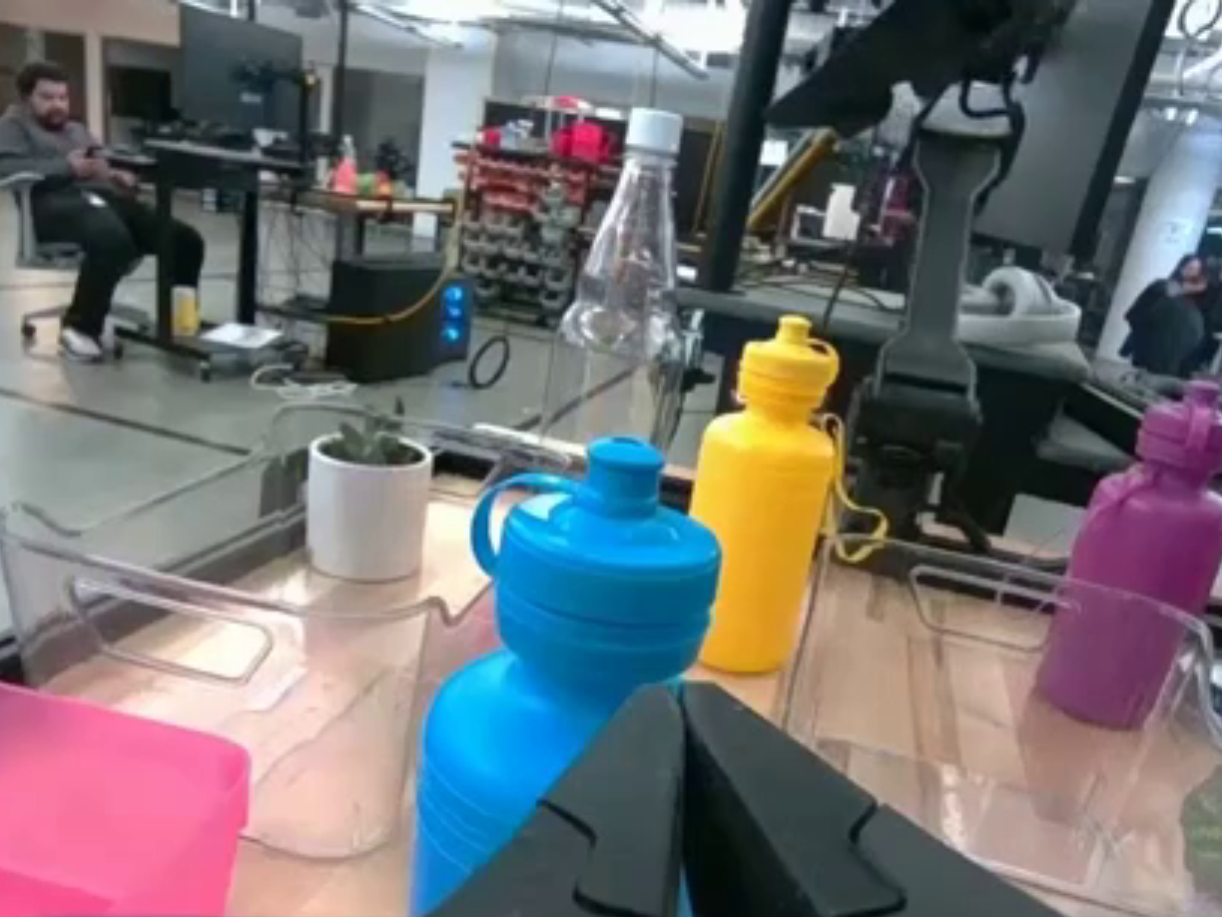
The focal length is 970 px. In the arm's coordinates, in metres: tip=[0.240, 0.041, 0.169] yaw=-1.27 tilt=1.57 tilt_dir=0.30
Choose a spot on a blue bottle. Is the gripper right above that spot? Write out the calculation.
Blue bottle: pixel (570, 675)
Going straight down, the gripper lands: below the image
Gap right in the image ≈ -0.010 m
Gap up in the image ≈ 0.075 m
Image right, in the arm's axes = (cos(yaw), sin(yaw)) = (cos(-1.27), sin(-1.27)) = (0.296, -0.955)
Image up, in the arm's axes = (-sin(yaw), cos(yaw)) = (0.955, 0.296)
Move = gap right · image right + gap up · image up = -0.010 · (0.296, -0.955) + 0.075 · (0.955, 0.296) = (0.069, 0.032) m
Goal = tip + move = (0.240, 0.041) + (0.069, 0.032) = (0.309, 0.073) m
Length of the move = √(0.069² + 0.032²) = 0.076 m
Lined up (within 0.02 m)? 0.076 ≥ 0.02, so no
